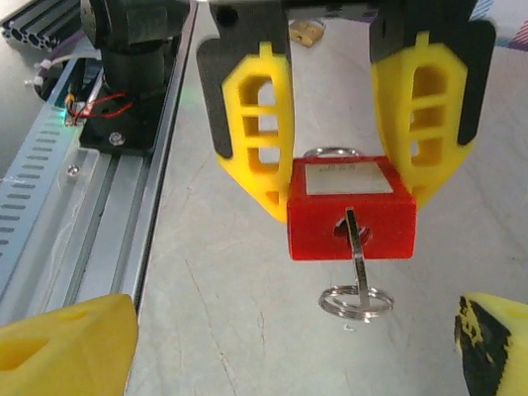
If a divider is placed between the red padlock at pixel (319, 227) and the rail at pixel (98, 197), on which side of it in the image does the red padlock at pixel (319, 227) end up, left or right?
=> right
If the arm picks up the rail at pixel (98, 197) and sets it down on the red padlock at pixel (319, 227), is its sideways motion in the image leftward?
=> no
